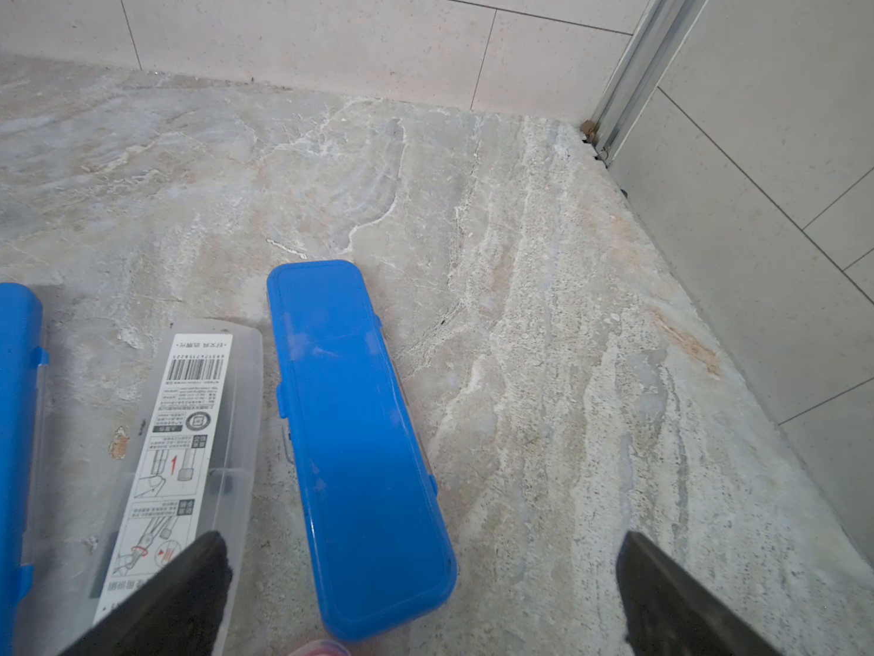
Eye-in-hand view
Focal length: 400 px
The left-right offset of the barcode label at (186, 369) with respect to the end effector is 4.0 inches to the left.
Relative to the gripper, the blue case at (383, 556) is on the left.
To be level with the barcode label at (186, 369), the gripper must still advance 3.2 inches.
The approach-axis offset between the TCP and the blue case at (383, 556) is 1.3 inches.
